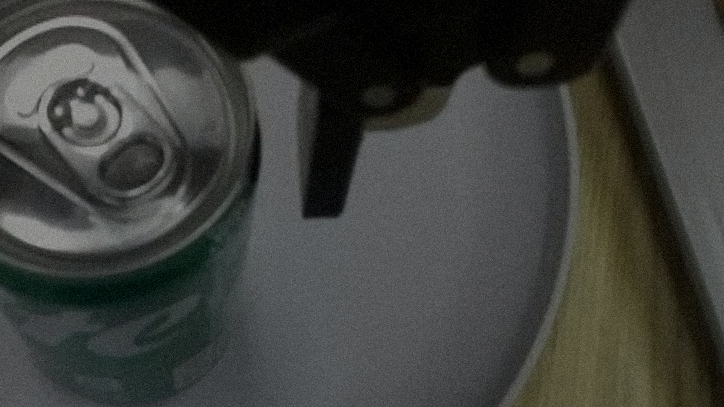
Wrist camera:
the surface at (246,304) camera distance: 23.8 centimeters
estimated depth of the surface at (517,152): 26.1 centimeters
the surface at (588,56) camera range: 11.1 centimeters
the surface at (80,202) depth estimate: 13.4 centimeters
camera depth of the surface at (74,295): 13.5 centimeters
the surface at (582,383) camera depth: 24.3 centimeters
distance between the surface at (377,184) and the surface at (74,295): 13.4 centimeters
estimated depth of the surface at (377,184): 25.8 centimeters
